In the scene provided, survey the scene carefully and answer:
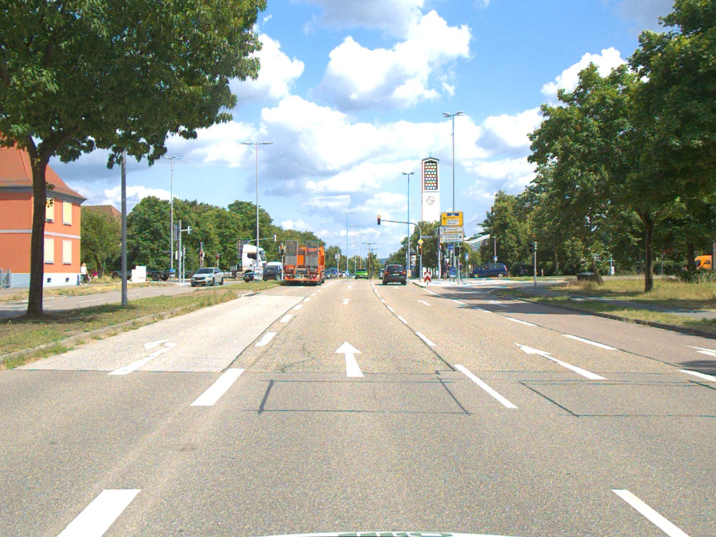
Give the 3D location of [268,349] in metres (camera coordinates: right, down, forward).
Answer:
(-1.69, 1.45, 13.56)

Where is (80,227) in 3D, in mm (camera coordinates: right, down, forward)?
(-21160, -3021, 55037)

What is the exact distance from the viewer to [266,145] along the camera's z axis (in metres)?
54.4

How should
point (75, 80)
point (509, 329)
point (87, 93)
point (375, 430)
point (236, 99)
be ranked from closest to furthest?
point (375, 430), point (75, 80), point (87, 93), point (509, 329), point (236, 99)

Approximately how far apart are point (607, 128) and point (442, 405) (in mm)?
29652

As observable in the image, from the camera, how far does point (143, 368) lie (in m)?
10.8

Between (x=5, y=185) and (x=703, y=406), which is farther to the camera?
(x=5, y=185)

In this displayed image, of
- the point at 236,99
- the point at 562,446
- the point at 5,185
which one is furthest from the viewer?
the point at 5,185

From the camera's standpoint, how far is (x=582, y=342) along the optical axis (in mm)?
15799

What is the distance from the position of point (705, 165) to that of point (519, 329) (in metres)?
12.0

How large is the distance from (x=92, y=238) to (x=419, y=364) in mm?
55908

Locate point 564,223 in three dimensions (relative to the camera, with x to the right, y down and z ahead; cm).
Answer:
(1277, -262, 4472)

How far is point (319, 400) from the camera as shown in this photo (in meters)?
8.32

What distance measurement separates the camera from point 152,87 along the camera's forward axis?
16060mm

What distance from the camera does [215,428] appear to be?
686 centimetres

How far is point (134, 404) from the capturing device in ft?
26.3

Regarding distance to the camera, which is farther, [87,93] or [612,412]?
[87,93]

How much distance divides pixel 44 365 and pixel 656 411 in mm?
8600

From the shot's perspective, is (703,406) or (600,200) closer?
(703,406)

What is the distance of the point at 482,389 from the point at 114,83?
999 cm

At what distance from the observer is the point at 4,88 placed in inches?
539

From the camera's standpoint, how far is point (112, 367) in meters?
11.0

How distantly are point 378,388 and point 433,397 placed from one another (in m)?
0.82
